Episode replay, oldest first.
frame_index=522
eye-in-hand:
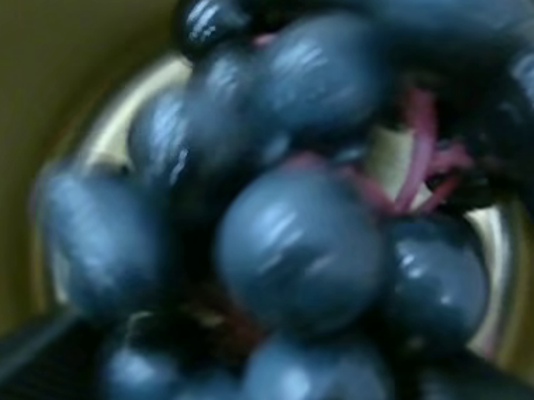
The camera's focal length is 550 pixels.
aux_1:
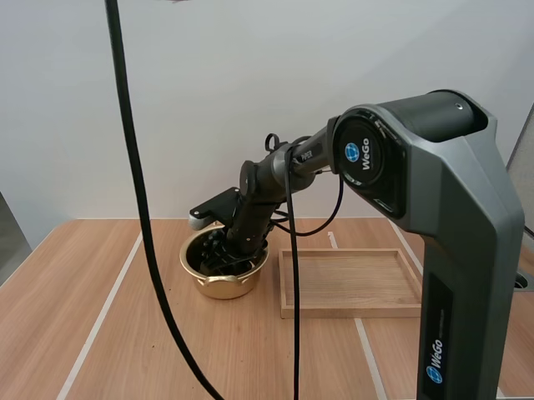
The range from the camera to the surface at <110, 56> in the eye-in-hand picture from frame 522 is 0.13 meters.
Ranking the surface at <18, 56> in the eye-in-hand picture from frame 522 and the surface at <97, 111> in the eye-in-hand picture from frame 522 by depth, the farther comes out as the surface at <97, 111> in the eye-in-hand picture from frame 522.
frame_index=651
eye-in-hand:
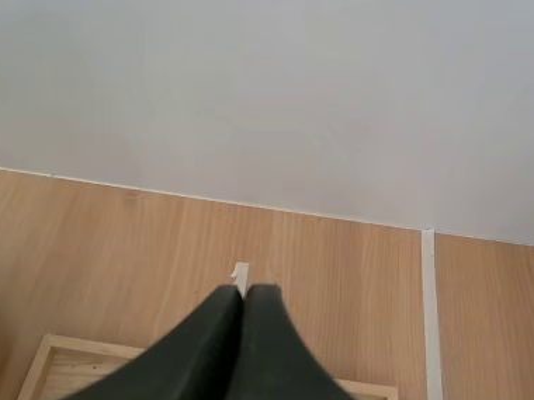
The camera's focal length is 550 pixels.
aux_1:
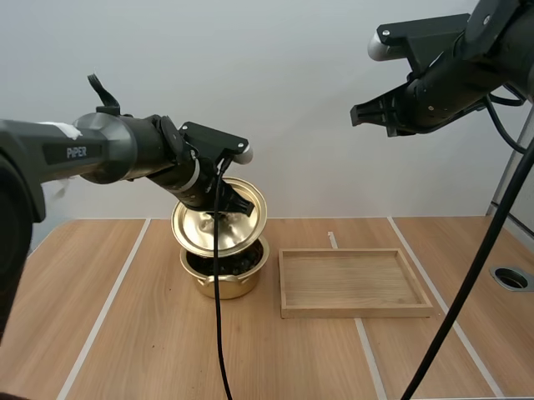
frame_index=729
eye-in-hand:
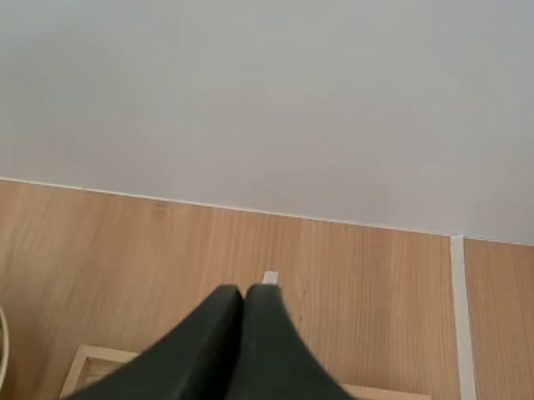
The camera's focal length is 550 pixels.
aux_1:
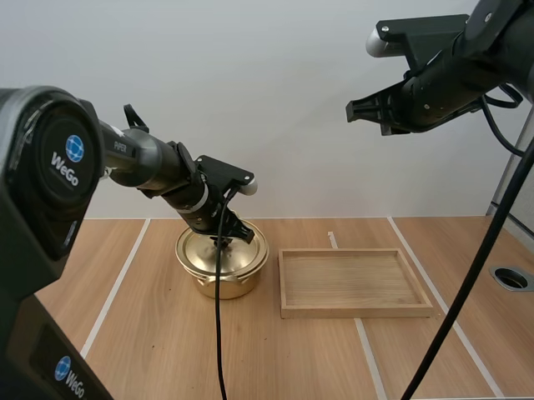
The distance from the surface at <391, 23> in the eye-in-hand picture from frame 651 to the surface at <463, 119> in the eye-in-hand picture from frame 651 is 0.10 meters.
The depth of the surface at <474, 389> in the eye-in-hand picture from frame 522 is 0.07 meters.
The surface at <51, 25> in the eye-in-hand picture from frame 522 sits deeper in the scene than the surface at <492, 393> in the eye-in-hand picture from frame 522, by 0.05 meters.
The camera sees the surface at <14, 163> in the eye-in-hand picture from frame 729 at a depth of 0.51 meters.
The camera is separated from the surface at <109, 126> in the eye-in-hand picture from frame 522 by 0.15 meters.
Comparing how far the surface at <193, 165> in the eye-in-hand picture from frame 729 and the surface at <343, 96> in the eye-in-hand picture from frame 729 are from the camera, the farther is the surface at <193, 165> in the eye-in-hand picture from frame 729.
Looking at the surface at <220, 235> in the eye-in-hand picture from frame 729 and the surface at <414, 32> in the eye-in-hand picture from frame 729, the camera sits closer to the surface at <414, 32> in the eye-in-hand picture from frame 729.
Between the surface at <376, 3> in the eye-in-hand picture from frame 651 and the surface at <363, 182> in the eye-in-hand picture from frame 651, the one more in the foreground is the surface at <376, 3> in the eye-in-hand picture from frame 651.
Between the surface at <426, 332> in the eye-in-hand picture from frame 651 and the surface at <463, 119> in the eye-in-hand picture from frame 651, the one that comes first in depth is the surface at <463, 119> in the eye-in-hand picture from frame 651.
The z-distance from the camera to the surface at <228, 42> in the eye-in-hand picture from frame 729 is 0.35 meters.
